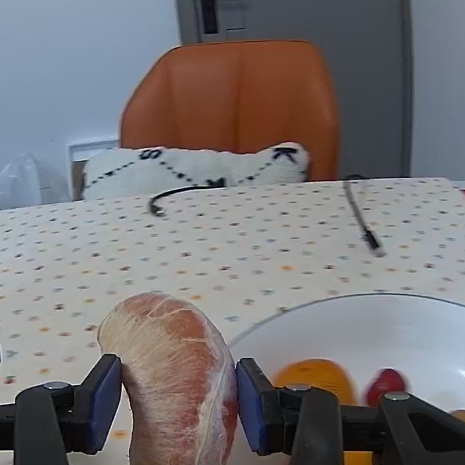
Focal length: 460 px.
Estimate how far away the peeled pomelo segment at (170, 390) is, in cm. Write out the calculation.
True span ≈ 3.1 cm
Edges: (129, 400), (235, 375)
Span in the image = √((235 − 129)² + (400 − 375)²) = 109 px
Depth = focal length × true span ÷ span in the image = 460 × 3.1 ÷ 109 = 13.1 cm
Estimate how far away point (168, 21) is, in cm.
153.5
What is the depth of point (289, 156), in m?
0.799
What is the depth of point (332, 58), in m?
1.544
